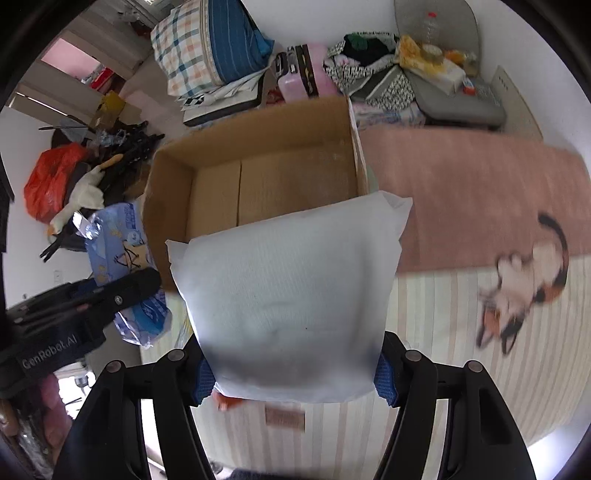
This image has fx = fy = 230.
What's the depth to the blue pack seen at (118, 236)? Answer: approx. 115 millimetres
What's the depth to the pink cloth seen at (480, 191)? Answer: approx. 259 millimetres
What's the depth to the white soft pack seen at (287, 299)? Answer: approx. 85 millimetres
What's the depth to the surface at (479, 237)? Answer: approx. 255 millimetres
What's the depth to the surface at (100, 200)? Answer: approx. 1118 millimetres
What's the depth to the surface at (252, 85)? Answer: approx. 775 millimetres
